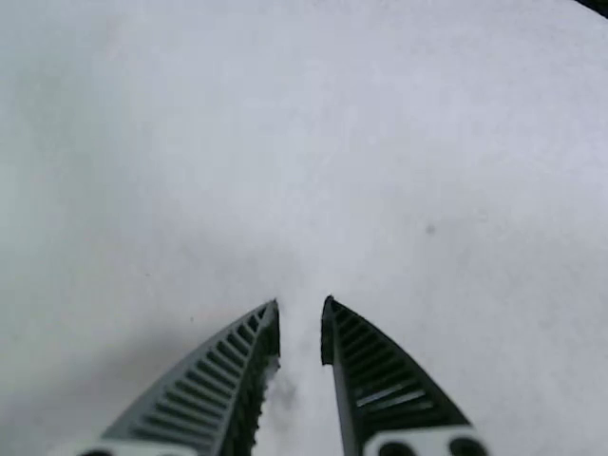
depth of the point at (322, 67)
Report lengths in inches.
Roughly 7.8 inches.

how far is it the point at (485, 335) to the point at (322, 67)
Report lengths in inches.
approx 5.3 inches

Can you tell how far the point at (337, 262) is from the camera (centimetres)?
Depth: 16.8 centimetres.

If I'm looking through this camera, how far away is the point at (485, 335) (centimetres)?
About 16.8 centimetres.

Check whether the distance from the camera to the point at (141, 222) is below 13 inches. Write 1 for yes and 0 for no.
1

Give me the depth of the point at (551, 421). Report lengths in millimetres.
About 161 millimetres.

